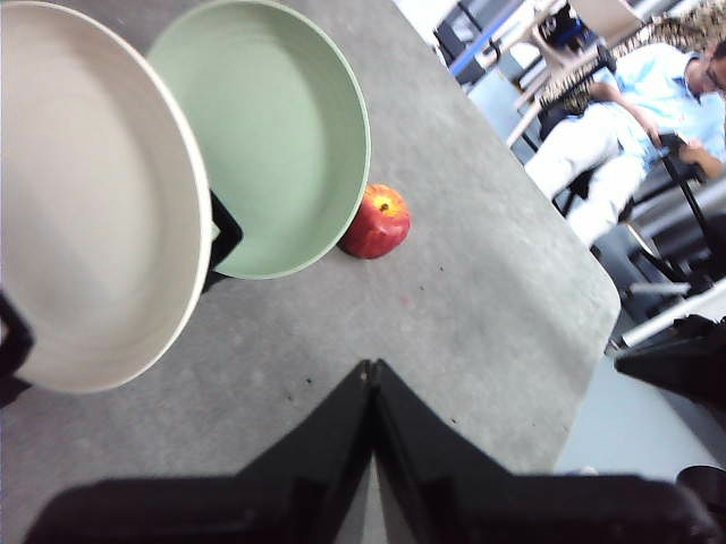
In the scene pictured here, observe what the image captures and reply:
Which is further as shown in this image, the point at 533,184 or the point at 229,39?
the point at 533,184

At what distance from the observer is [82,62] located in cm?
26.7

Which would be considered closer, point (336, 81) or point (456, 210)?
point (336, 81)

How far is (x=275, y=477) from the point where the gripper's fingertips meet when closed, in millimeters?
48

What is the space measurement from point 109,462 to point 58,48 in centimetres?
24.2

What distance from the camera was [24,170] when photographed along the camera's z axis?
0.946ft

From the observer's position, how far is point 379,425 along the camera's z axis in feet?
0.35

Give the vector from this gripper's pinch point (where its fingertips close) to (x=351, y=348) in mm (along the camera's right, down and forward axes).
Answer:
(-20, 40, 352)

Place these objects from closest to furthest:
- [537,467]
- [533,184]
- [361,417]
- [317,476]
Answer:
[317,476], [361,417], [537,467], [533,184]

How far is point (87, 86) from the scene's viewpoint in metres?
0.27

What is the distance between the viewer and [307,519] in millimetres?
64

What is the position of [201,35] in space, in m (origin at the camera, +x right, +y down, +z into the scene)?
(-0.121, -0.168, 0.367)

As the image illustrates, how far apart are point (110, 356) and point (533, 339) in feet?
1.67

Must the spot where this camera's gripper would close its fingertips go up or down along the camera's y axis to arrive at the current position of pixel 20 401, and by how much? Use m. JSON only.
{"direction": "down", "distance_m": 0.049}

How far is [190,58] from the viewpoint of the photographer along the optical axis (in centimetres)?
37.2

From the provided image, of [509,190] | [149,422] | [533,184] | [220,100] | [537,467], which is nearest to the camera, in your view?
[149,422]

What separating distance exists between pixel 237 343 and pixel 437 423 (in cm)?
33.9

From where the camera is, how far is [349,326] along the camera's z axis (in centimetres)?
48.6

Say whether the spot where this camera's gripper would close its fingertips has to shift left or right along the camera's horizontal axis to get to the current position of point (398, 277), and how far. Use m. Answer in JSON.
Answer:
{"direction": "right", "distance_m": 0.029}

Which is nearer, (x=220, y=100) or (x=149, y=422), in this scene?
(x=149, y=422)

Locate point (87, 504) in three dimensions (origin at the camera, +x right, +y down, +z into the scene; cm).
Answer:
(-3.0, 2.4, 5.4)

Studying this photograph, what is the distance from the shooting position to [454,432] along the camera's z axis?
0.306 feet

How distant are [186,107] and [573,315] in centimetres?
58.6

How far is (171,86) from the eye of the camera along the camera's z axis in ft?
1.23

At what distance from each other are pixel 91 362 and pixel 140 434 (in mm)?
80

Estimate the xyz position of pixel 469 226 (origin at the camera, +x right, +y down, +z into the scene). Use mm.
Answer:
(131, -63, 690)

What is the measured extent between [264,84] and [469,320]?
1.144ft
